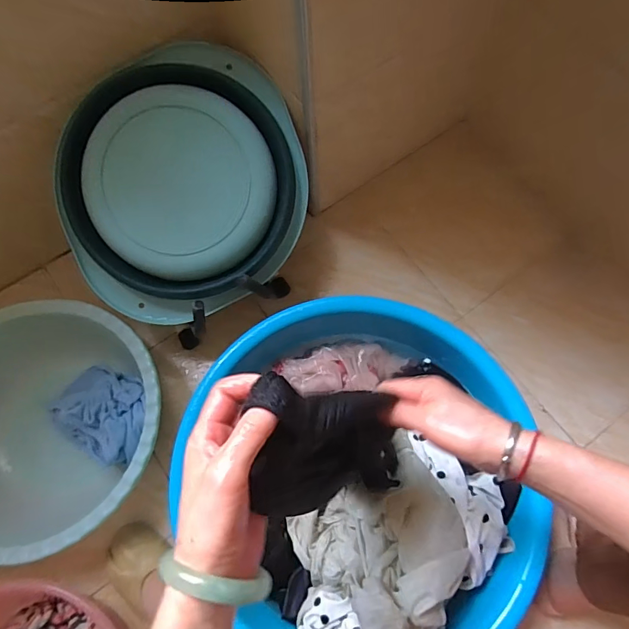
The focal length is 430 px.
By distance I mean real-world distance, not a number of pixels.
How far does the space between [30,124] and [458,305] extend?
0.76m

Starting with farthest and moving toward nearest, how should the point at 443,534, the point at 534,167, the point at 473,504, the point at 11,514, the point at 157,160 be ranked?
the point at 534,167, the point at 11,514, the point at 157,160, the point at 473,504, the point at 443,534

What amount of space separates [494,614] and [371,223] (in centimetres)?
67.3

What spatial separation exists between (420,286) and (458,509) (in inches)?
16.31

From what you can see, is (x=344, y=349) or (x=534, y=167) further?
(x=534, y=167)

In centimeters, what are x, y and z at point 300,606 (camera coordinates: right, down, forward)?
(-1.8, 37.9, 55.4)

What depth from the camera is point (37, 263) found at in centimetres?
85.2

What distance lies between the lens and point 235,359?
635mm

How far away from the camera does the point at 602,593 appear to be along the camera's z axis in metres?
0.49

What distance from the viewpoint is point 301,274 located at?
84.7 centimetres

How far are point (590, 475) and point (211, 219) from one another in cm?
55.2

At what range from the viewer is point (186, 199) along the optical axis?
0.64m

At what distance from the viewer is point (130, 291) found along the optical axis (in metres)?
0.68

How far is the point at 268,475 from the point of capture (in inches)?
11.45

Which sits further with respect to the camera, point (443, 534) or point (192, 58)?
point (192, 58)

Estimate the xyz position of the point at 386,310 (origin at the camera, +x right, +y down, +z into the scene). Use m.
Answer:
(0.111, -0.006, 0.658)

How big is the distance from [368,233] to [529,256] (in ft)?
1.07

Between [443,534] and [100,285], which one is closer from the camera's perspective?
[443,534]

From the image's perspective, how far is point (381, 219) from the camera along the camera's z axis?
88.3cm

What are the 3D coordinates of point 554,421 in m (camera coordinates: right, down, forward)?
(0.422, 0.187, 0.746)

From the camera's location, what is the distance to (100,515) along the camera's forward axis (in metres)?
0.61

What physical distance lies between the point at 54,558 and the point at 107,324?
393 millimetres

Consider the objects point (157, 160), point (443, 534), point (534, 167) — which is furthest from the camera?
point (534, 167)
